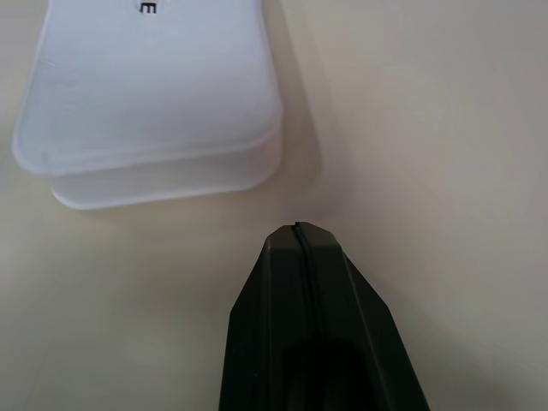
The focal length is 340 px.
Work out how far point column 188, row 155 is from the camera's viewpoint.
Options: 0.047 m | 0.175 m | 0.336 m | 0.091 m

0.091 m

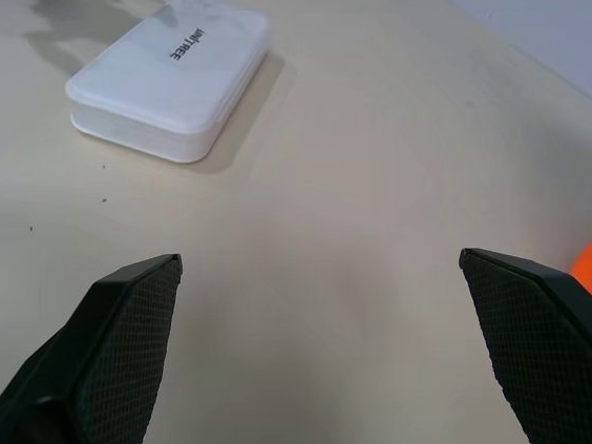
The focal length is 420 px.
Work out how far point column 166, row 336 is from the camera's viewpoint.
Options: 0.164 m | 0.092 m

0.092 m

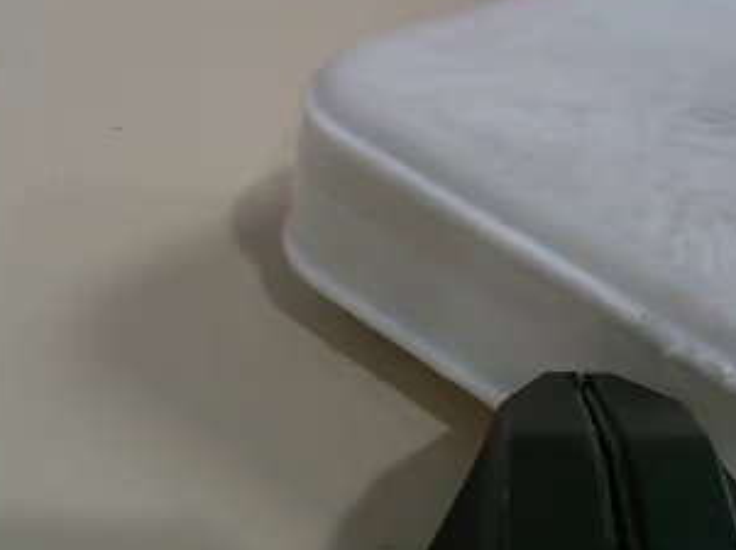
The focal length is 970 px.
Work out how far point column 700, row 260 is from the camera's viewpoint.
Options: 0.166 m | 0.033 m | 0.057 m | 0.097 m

0.097 m

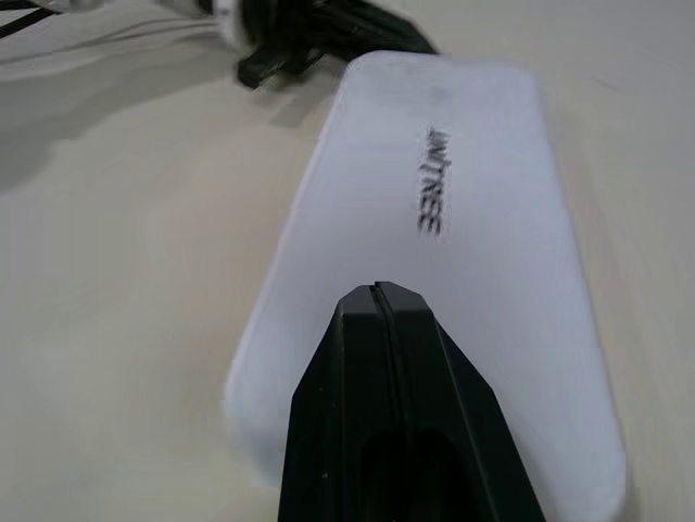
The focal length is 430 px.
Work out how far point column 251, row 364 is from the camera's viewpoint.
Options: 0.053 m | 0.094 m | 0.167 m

0.094 m

